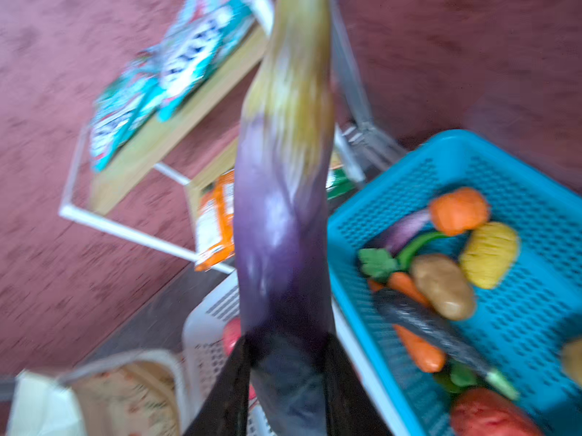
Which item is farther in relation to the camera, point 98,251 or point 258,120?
point 98,251

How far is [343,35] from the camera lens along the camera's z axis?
0.441 meters

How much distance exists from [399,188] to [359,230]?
86mm

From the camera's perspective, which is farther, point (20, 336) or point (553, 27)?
point (20, 336)

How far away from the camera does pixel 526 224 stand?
12.61 inches

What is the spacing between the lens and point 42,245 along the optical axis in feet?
1.579

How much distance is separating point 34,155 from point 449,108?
0.636 m

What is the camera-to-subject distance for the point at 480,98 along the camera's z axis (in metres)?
0.284

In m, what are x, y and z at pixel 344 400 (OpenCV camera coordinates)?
(0.013, 0.043, 0.063)

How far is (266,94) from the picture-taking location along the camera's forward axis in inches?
2.65

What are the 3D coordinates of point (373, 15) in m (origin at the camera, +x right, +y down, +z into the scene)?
(0.116, -0.268, 0.342)

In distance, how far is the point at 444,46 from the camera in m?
0.278

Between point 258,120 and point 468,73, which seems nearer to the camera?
point 258,120

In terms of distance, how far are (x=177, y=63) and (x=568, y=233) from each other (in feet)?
1.475

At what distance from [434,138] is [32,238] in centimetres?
73.2

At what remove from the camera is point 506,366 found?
0.309 meters

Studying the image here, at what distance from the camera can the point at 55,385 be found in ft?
0.998
